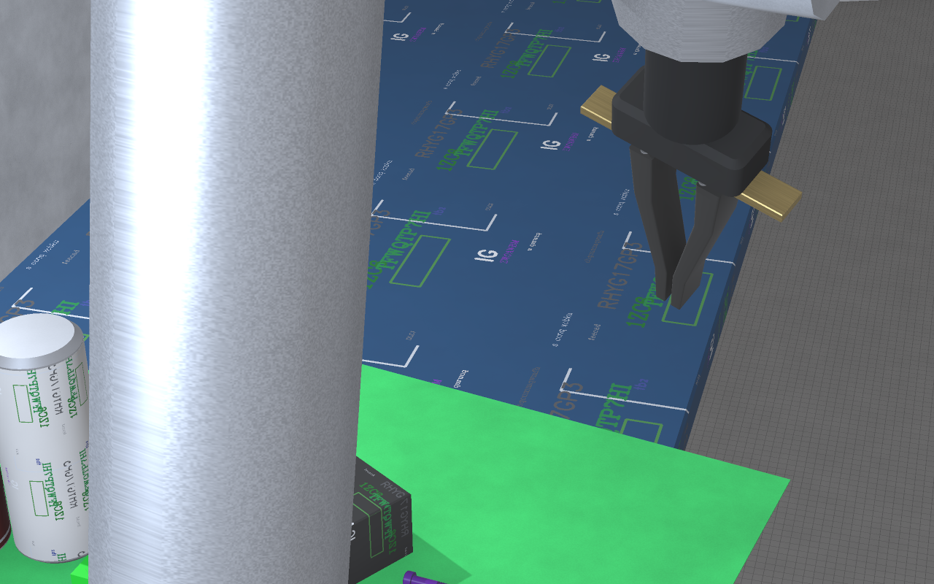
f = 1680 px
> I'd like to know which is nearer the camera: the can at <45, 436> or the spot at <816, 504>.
the can at <45, 436>
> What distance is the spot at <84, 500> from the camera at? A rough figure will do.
91 centimeters
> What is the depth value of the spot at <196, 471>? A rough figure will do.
46 centimeters
